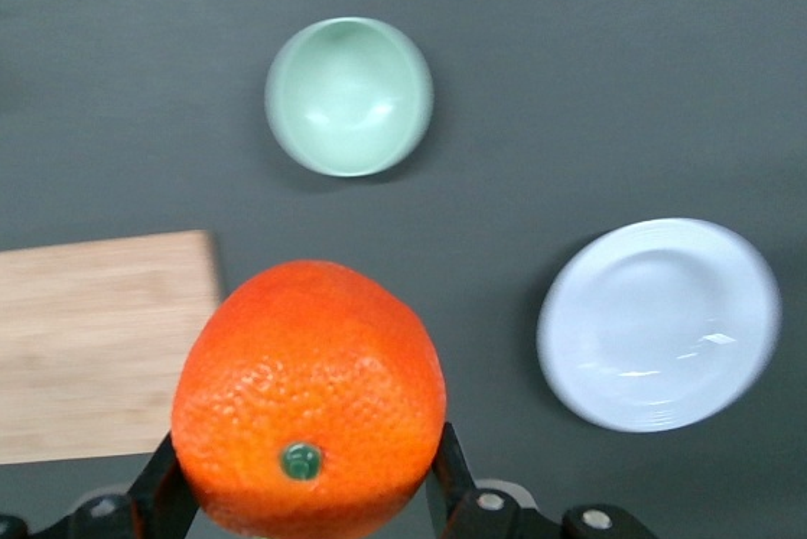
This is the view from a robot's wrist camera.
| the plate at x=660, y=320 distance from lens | 56.6 cm |
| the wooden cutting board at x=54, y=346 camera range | 59.5 cm |
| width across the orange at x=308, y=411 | 6.3 cm |
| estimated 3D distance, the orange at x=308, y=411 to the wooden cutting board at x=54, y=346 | 56.9 cm |
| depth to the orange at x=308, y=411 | 12.0 cm |
